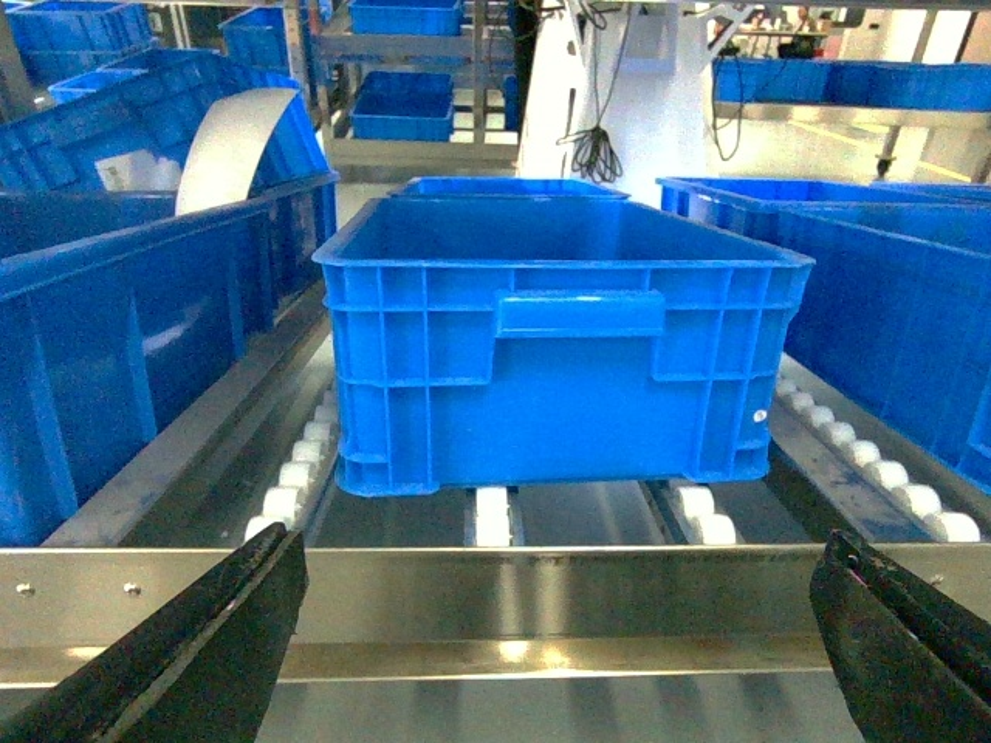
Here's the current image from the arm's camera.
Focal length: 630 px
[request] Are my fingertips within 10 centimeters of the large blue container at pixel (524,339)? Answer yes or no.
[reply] no
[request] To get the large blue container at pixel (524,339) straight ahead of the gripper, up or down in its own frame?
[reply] down
